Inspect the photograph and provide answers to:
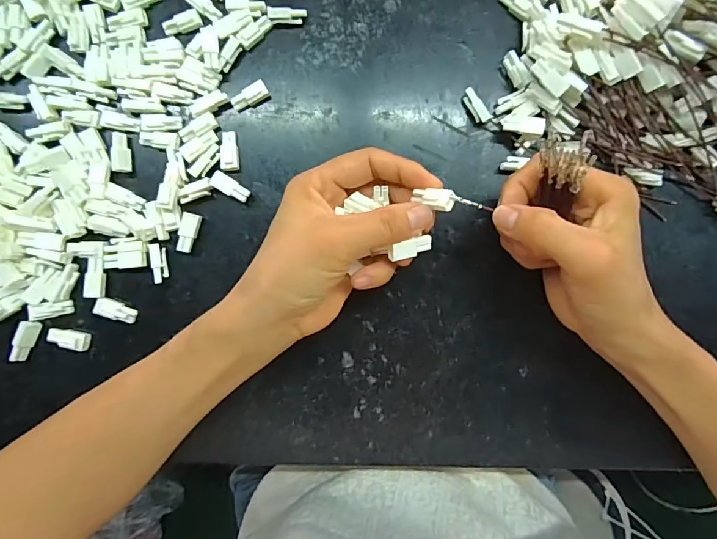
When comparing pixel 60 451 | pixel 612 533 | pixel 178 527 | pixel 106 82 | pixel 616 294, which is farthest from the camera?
pixel 178 527

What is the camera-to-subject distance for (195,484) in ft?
3.464

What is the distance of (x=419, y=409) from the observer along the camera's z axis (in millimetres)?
301

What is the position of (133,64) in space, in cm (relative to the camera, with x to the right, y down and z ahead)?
(-14.5, -13.3, 29.1)

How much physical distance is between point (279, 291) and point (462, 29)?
217 millimetres

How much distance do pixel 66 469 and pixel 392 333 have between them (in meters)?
0.197

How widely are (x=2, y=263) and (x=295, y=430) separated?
21.1 cm

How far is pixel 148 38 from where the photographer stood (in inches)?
11.95

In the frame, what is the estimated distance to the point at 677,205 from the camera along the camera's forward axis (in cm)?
29.2

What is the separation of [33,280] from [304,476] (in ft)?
0.871

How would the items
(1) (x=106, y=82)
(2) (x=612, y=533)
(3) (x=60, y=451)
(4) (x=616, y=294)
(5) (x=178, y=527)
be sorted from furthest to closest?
(5) (x=178, y=527) → (2) (x=612, y=533) → (1) (x=106, y=82) → (3) (x=60, y=451) → (4) (x=616, y=294)

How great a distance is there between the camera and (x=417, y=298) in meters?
0.298

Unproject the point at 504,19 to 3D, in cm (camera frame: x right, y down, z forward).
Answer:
(10.0, -17.1, 29.1)

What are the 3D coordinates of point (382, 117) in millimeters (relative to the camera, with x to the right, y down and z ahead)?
(16, -102, 296)

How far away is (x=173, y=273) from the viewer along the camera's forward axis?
0.301m

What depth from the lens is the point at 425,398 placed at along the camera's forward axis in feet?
0.986

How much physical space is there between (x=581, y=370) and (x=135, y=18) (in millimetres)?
374

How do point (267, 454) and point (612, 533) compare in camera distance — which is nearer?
point (267, 454)

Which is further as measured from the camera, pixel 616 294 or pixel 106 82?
pixel 106 82

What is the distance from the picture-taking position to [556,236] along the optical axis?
211 millimetres

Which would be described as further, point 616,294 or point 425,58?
point 425,58

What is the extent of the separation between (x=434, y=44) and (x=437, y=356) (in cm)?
21.0

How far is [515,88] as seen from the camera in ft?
0.946
